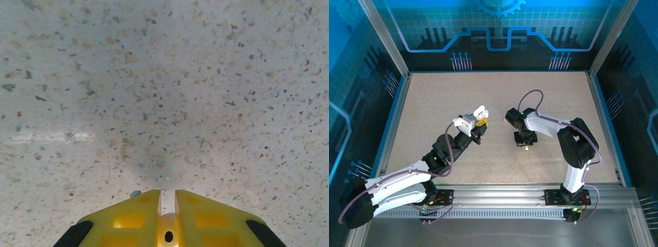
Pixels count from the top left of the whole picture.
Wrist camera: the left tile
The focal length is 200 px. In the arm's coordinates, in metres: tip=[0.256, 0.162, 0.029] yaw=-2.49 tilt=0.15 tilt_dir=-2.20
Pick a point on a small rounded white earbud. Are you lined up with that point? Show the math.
Small rounded white earbud: pixel (168, 231)
Spot straight below the gripper: (162, 174)
Offset right in the picture ≈ -0.001 m
Offset up in the picture ≈ -0.008 m
Picture right, in the arm's axes = (cos(yaw), sin(yaw)) = (cos(-2.49), sin(-2.49)) = (-0.795, -0.606)
Picture up, in the arm's axes = (-sin(yaw), cos(yaw)) = (0.606, -0.795)
Move = offset right × picture right + offset up × picture up = -0.001 × (-0.795, -0.606) + (-0.008) × (0.606, -0.795) = (-0.004, 0.007) m
Target = tip + move = (0.256, 0.162) + (-0.004, 0.007) = (0.252, 0.169) m
Length of the move = √((-0.004)² + 0.007²) = 0.008 m
Lined up (within 0.02 m)? 0.008 < 0.02, so yes
